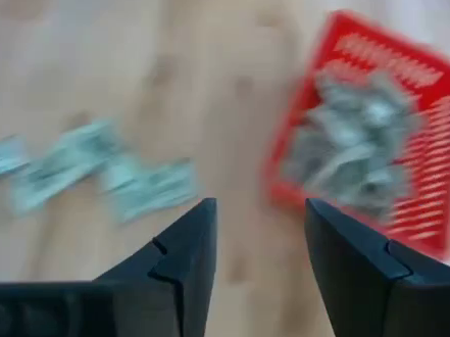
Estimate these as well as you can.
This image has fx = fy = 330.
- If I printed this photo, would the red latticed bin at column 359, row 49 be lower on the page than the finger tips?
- no
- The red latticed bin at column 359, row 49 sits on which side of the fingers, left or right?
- right
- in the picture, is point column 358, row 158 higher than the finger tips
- yes
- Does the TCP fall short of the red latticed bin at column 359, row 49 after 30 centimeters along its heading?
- no
